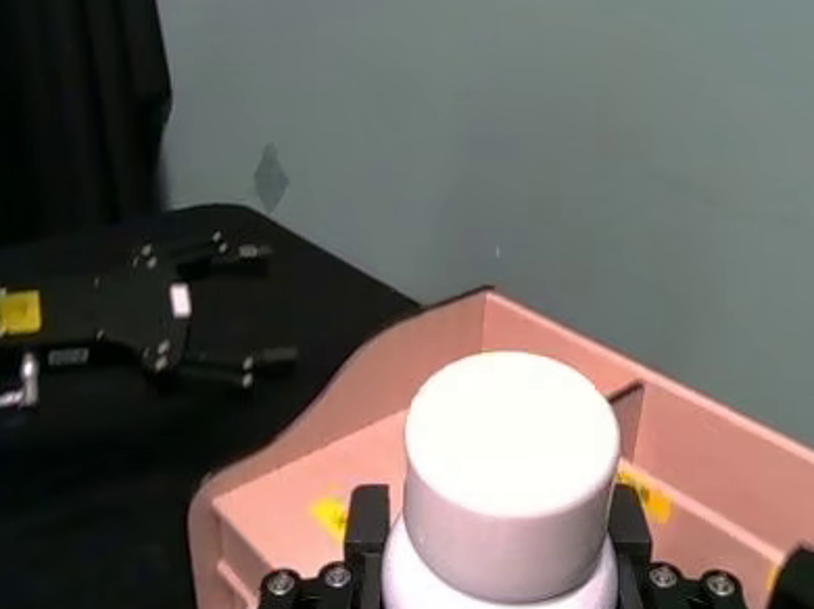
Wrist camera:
Confirm or deny: the white cap seen at column 510, row 432 is wider than 0.018 m. (yes/no) Answer: yes
